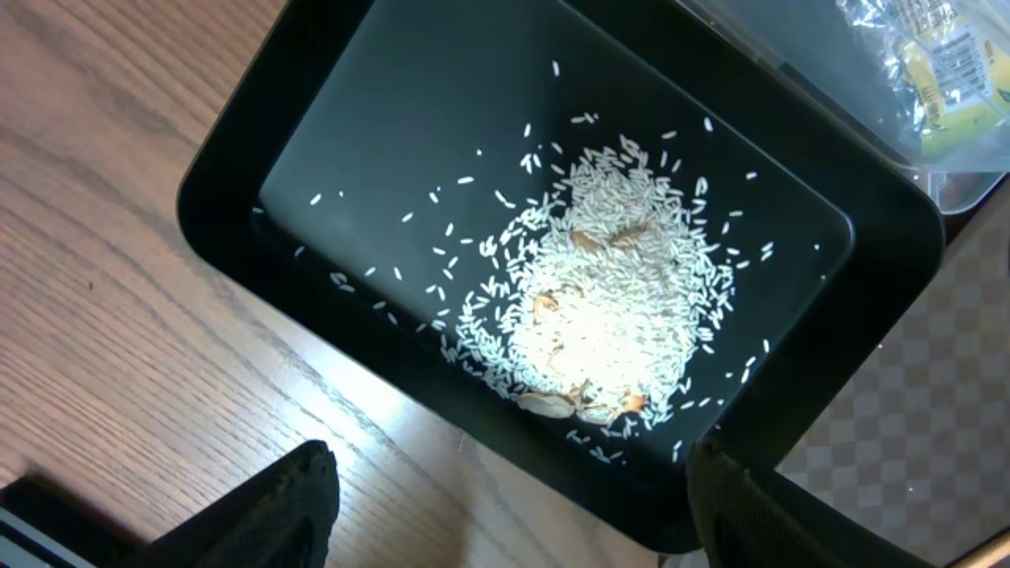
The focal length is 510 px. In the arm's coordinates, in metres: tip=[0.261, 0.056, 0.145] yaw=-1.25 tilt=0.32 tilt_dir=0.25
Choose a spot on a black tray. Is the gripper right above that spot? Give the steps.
Black tray: pixel (363, 131)
Where the gripper would land: (500, 312)
Gap right in the picture ≈ -0.064 m
Gap up in the picture ≈ 0.084 m
Picture right, in the arm's axes = (cos(yaw), sin(yaw)) = (cos(-1.25), sin(-1.25)) = (0.315, -0.949)
Picture up, in the arm's axes = (-sin(yaw), cos(yaw)) = (0.949, 0.315)
Move = gap right · picture right + gap up · picture up = -0.064 · (0.315, -0.949) + 0.084 · (0.949, 0.315) = (0.060, 0.087) m
Goal = tip + move = (0.261, 0.056) + (0.060, 0.087) = (0.321, 0.143) m
Distance to move = √(0.060² + 0.087²) = 0.106 m
Lined up (within 0.02 m)? 0.106 ≥ 0.02, so no
